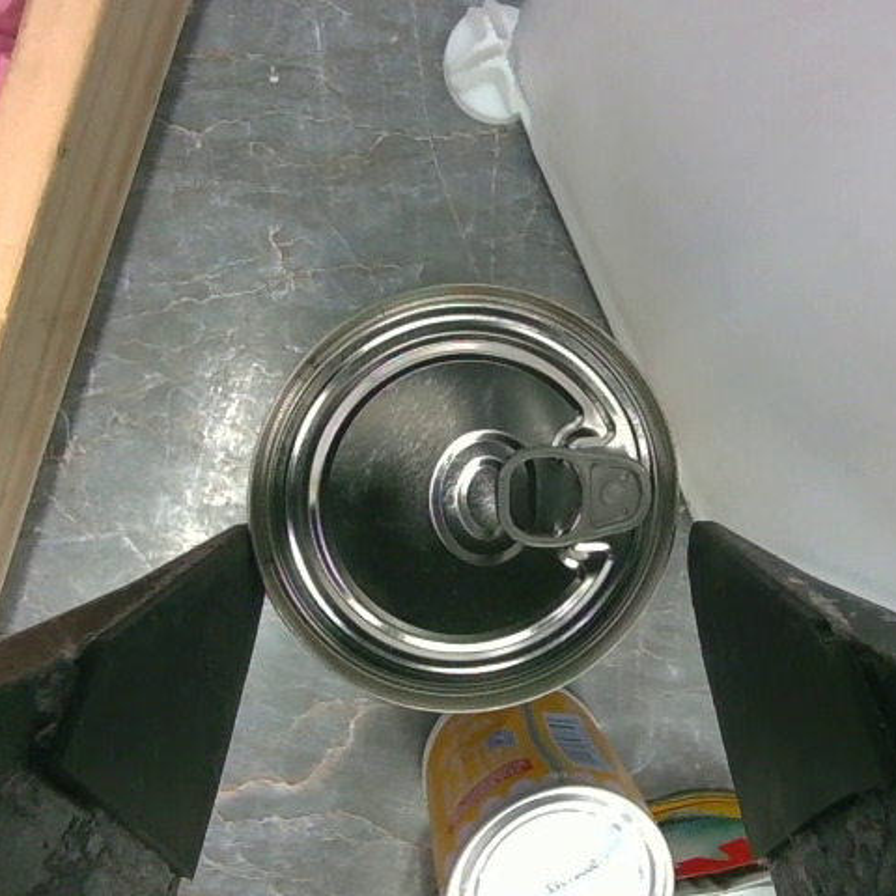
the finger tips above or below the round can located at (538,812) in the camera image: above
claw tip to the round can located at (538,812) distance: 90 mm
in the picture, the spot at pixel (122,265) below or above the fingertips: above
